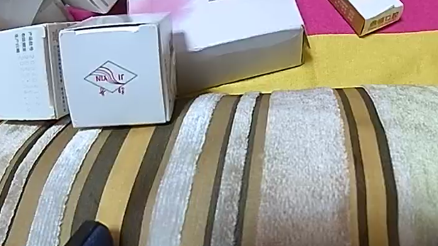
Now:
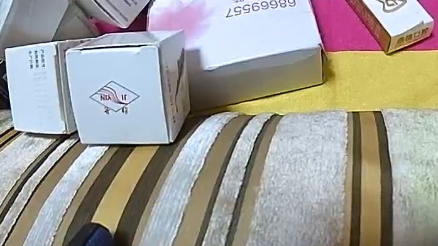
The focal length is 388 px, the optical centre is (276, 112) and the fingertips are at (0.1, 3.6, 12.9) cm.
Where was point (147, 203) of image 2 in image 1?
[153, 181]
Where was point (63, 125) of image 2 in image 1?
[52, 110]
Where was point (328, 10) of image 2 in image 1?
out of view
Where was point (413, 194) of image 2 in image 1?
[408, 151]
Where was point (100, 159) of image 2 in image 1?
[95, 141]
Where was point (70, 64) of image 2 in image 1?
[63, 45]
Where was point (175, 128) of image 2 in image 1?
[170, 107]
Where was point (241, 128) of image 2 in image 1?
[235, 104]
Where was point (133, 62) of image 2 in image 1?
[131, 41]
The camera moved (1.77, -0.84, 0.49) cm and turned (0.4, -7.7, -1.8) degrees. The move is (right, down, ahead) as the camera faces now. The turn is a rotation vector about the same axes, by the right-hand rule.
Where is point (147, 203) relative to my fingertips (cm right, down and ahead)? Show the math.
Same point in image 1: (153, 181)
Lens distortion: noticeable, but triangulation still works here
Without the rotation = (153, 181) rotated by (-0.4, 7.7, 1.8) degrees = (206, 179)
Parallax in x = 206 - 147 = 59 px
Pixels from centre = 206 - 276 = -70 px
Depth = (focal length * move right - pixels from centre * move ahead) / parallax = (388 * 1.77 - (-70) * 0.49) / 59 = (686.76 - (-34.3)) / 59 = 721.06 / 59 = 12.2 cm
Right of the camera ~ -4.3 cm
Down from the camera ~ 3.1 cm
From the fingertips = (right, down, depth) - fingertips = (-4.3, 3.1, 12.2) - (0.1, 3.6, 12.9) = (-4.4, -0.5, -0.7) cm
Would the fingertips close on that exact spot? maybe
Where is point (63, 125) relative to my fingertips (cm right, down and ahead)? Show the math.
Same point in image 1: (52, 110)
Lens distortion: noticeable, but triangulation still works here
Without the rotation = (52, 110) rotated by (-0.4, 7.7, 1.8) degrees = (117, 107)
Parallax in x = 117 - 63 = 54 px
Pixels from centre = 117 - 276 = -159 px
Depth = (focal length * move right - pixels from centre * move ahead) / parallax = (388 * 1.77 - (-159) * 0.49) / 54 = (686.76 - (-77.91)) / 54 = 764.67 / 54 = 14.2 cm
Right of the camera ~ -8.8 cm
Down from the camera ~ 0.5 cm
From the fingertips = (right, down, depth) - fingertips = (-8.8, 0.5, 14.2) - (0.1, 3.6, 12.9) = (-8.9, -3.1, 1.3) cm
Would the fingertips close on that exact spot? no
